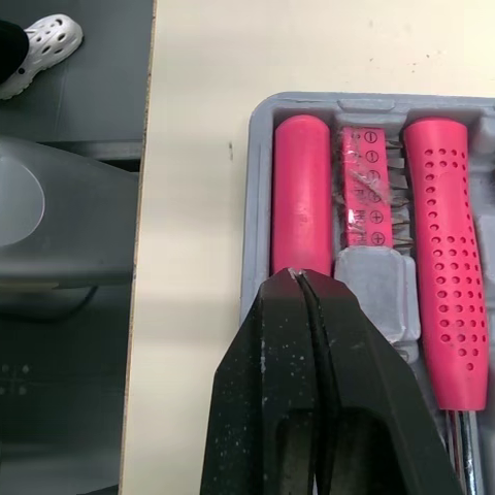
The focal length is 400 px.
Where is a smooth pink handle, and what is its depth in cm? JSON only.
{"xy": [302, 191], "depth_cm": 13.6}
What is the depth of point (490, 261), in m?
0.14
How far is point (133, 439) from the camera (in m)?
0.14
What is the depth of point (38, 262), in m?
0.23
